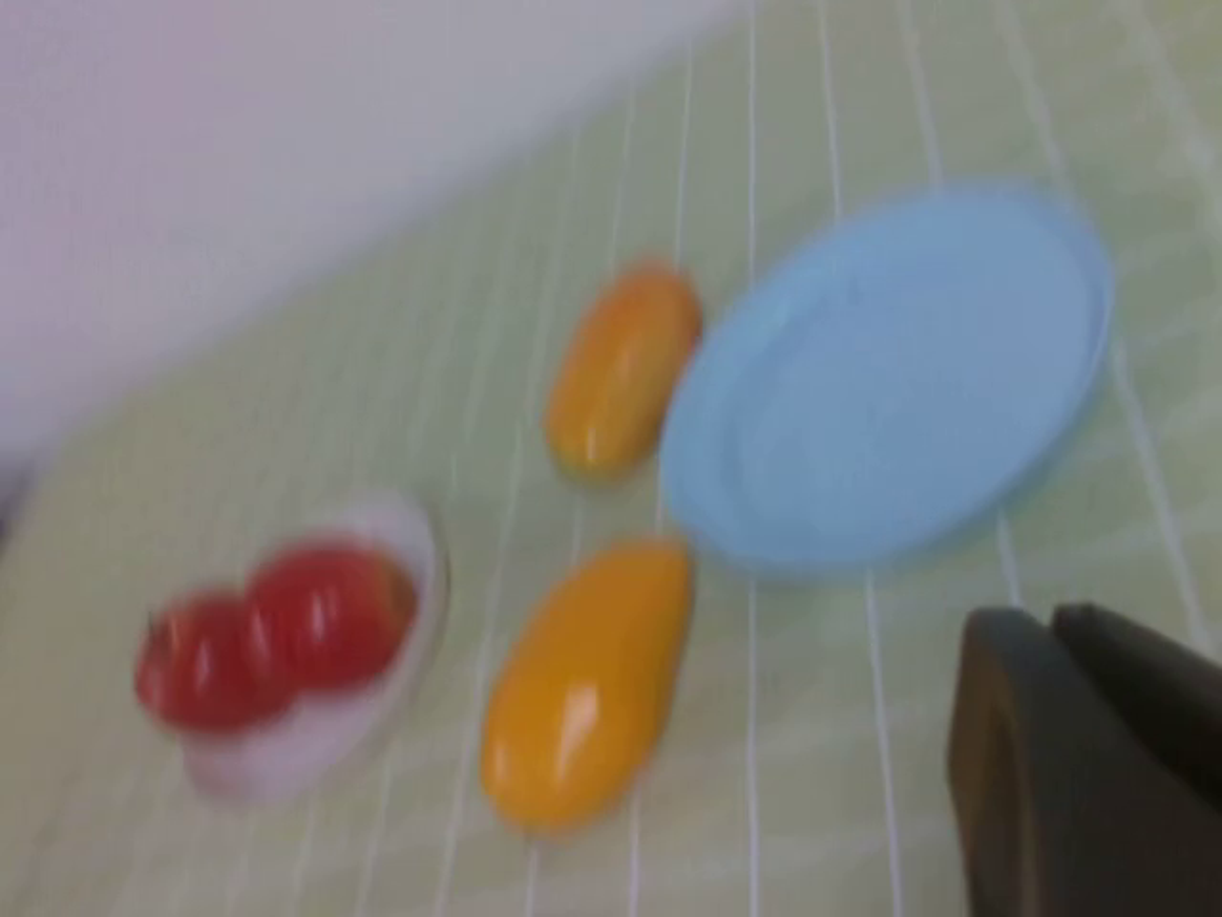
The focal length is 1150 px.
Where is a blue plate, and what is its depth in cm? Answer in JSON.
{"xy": [888, 384], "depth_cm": 46.9}
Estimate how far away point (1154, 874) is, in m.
0.070
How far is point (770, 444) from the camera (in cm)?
49.4
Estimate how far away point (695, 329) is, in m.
0.567
